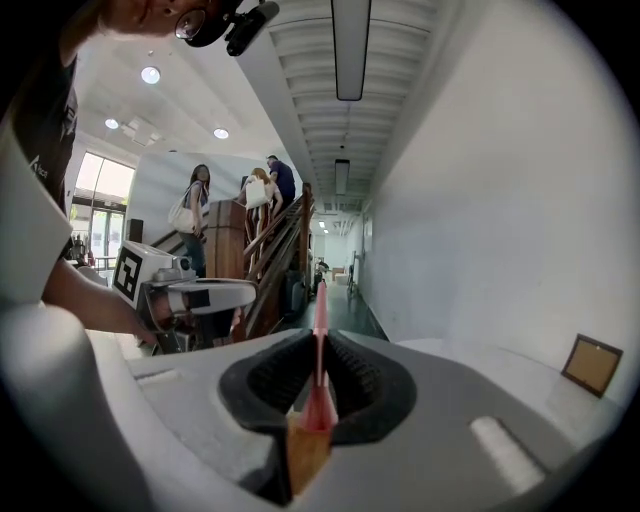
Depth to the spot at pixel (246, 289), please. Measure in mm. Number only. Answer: 172
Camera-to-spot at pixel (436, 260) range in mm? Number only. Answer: 892
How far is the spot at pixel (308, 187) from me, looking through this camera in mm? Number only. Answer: 3121
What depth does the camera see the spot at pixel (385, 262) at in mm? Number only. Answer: 2074
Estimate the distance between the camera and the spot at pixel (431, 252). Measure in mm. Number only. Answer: 959
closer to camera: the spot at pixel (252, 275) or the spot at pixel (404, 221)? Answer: spot at pixel (252, 275)
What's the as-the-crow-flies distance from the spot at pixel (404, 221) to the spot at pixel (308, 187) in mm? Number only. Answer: 2310
